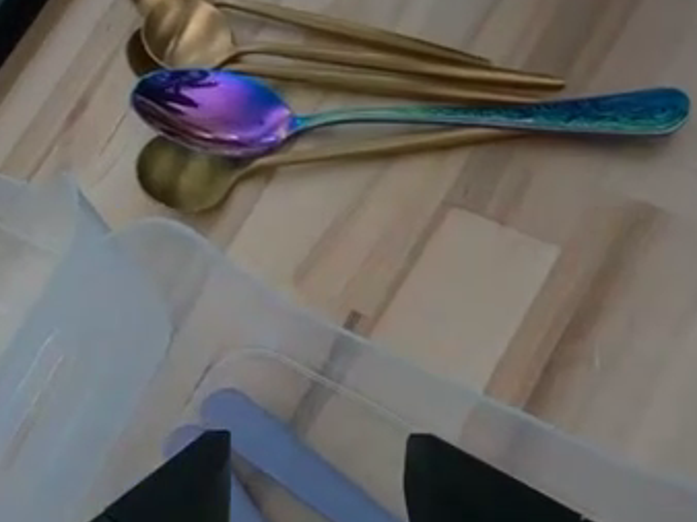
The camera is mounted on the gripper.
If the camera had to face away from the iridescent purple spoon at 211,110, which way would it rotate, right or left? Right
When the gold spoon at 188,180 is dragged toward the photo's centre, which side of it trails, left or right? Left
